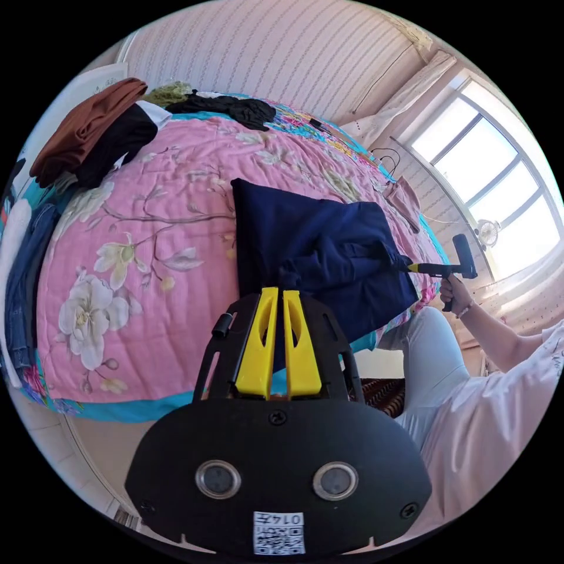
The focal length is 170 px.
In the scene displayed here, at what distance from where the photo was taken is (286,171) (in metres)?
0.37

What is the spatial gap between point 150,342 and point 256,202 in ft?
0.79

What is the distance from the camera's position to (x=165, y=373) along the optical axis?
14.0cm

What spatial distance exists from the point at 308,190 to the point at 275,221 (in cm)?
20.7

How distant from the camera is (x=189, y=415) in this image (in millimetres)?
43

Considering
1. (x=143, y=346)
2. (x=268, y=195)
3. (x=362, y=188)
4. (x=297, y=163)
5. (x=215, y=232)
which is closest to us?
(x=143, y=346)

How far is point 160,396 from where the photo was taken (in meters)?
0.13

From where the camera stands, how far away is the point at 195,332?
165 mm

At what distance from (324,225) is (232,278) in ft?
0.63

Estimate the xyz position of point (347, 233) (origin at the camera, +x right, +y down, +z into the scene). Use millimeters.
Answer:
(128, -109, 306)

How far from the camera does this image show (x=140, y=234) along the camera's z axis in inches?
6.46

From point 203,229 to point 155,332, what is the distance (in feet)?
0.48

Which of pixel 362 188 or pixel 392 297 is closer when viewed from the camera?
pixel 392 297

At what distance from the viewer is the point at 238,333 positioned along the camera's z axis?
82mm

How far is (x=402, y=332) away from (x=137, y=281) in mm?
662

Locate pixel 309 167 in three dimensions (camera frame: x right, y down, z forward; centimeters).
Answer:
(8.4, -38.2, 43.9)

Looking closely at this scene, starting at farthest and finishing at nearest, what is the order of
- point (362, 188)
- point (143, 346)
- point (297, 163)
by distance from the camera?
point (362, 188) > point (297, 163) > point (143, 346)

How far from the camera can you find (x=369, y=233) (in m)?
0.33

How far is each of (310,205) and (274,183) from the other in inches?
4.08

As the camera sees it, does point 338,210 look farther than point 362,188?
No

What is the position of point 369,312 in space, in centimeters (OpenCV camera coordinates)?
(16.2, 4.7, 28.7)

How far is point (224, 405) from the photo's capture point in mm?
48

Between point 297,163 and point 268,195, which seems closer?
point 268,195
